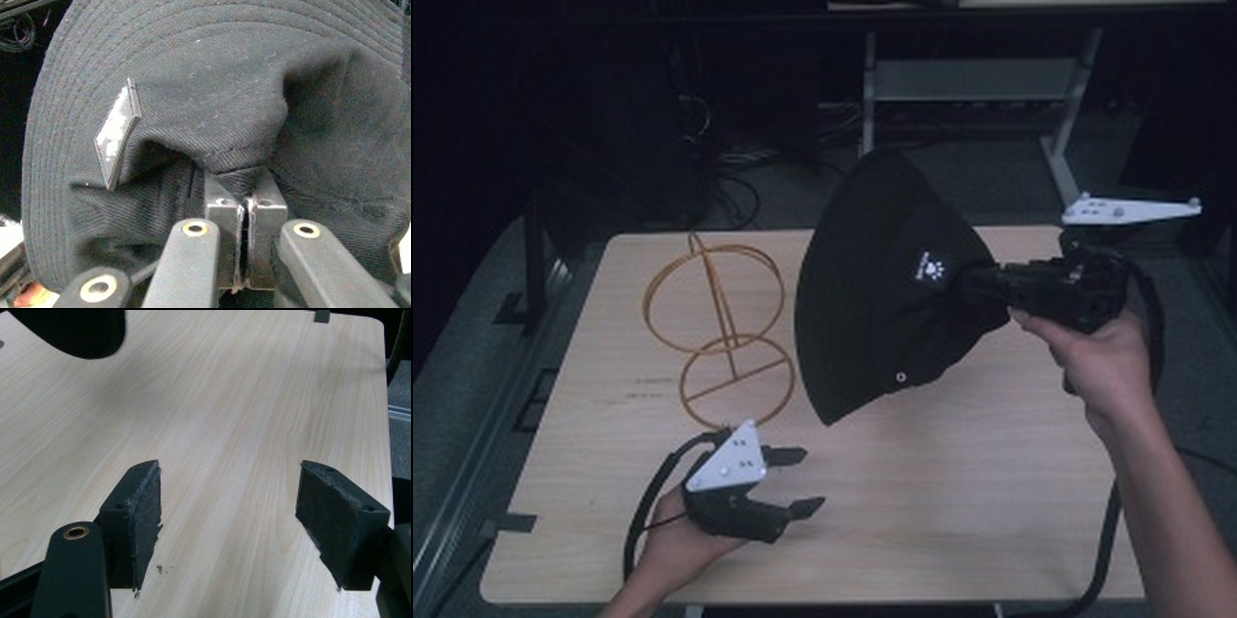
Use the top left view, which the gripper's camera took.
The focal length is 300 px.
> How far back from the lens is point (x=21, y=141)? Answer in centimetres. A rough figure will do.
It's about 108 cm away.
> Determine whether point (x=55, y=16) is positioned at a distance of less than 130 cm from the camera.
Yes
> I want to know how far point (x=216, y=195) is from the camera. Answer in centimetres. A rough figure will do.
That's 8 cm.
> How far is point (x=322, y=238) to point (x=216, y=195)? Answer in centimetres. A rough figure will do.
Around 3 cm.
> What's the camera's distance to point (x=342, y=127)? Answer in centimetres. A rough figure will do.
Maybe 12 cm.
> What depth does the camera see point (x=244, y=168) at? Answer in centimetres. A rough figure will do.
Estimated at 9 cm.
